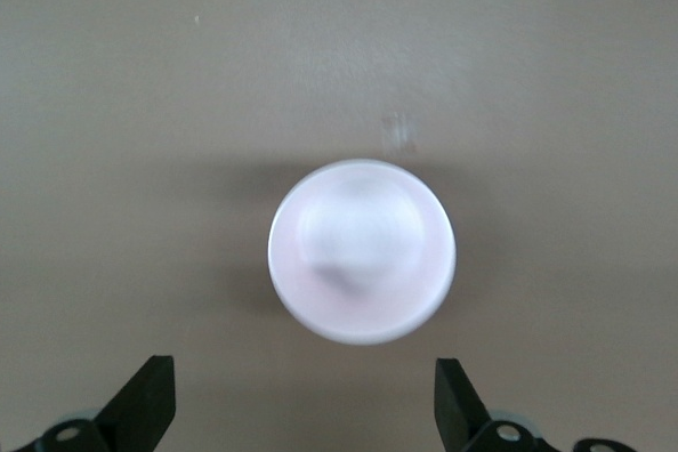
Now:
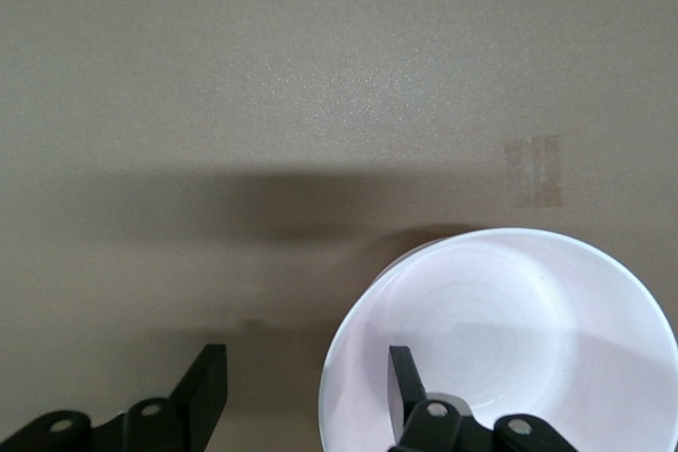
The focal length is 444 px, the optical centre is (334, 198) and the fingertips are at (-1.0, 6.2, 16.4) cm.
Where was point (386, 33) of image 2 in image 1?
[311, 53]
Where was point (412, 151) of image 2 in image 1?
[328, 122]
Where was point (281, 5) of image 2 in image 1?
[252, 39]
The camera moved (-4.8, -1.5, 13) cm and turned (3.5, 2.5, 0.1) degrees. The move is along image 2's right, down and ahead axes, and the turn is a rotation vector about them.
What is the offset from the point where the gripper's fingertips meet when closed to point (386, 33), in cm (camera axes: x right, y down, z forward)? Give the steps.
Match in image 1: (311, 53)
Lens distortion: small
Without the rotation = (311, 53) rotated by (-3.5, -2.5, -0.1) degrees = (292, 82)
Parallax in x = 292 − 386 = -94 px
Pixels from centre = 292 − 334 = -42 px
Depth = (focal length × move right − pixels from centre × move ahead) / parallax = (444 × (-4.8) − (-42) × 13) / (-94) = (-2131.2 − (-546)) / (-94) = -1585.2 / (-94) = 16.9 cm
Right of the camera = (x − centre x) × depth / focal length = (386 − 334) × 16.9 / 444 = 2.0 cm
Down from the camera = (y − centre y) × depth / focal length = (33 − 198) × 16.9 / 444 = -6.3 cm
Offset = (right, down, depth) − fingertips = (2.0, -6.3, 16.9) − (-1.0, 6.2, 16.4) = (3.0, -12.5, 0.5) cm
Would closing now pinch that exact spot? no
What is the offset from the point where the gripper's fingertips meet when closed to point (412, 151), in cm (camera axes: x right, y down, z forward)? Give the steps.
Match in image 1: (328, 122)
Lens distortion: small
Without the rotation = (328, 122) rotated by (-3.5, -2.5, -0.1) degrees = (309, 150)
Parallax in x = 309 − 412 = -103 px
Pixels from centre = 309 − 334 = -25 px
Depth = (focal length × move right − pixels from centre × move ahead) / parallax = (444 × (-4.8) − (-25) × 13) / (-103) = (-2131.2 − (-325)) / (-103) = -1806.2 / (-103) = 17.5 cm
Right of the camera = (x − centre x) × depth / focal length = (412 − 334) × 17.5 / 444 = 3.1 cm
Down from the camera = (y − centre y) × depth / focal length = (151 − 198) × 17.5 / 444 = -1.9 cm
Offset = (right, down, depth) − fingertips = (3.1, -1.9, 17.5) − (-1.0, 6.2, 16.4) = (4.1, -8.1, 1.1) cm
Would closing now pinch that exact spot? no
